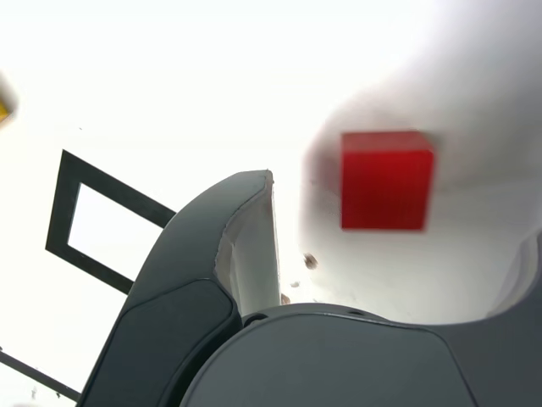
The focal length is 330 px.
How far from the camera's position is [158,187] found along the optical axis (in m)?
0.221

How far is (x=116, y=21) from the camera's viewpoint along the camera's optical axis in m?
0.183

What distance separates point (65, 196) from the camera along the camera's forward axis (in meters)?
0.242

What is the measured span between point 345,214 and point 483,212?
0.280 ft

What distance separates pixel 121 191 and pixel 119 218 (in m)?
0.023

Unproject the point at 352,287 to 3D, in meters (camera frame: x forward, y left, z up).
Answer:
(0.221, -0.056, -0.056)

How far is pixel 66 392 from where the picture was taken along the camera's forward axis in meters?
0.353

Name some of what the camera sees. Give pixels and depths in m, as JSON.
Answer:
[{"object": "red cube", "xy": [388, 179], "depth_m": 0.148}]

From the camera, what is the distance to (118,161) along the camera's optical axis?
8.64 inches

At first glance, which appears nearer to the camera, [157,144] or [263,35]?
[263,35]

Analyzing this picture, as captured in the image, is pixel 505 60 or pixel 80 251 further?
pixel 80 251

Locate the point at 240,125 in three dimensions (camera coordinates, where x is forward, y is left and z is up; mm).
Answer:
(192, 16, 45)

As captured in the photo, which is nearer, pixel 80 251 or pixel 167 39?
pixel 167 39

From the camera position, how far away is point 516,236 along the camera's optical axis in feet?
0.603

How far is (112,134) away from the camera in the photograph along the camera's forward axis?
0.212m

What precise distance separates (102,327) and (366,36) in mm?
307

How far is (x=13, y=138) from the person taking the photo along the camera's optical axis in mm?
231

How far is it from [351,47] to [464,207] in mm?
107
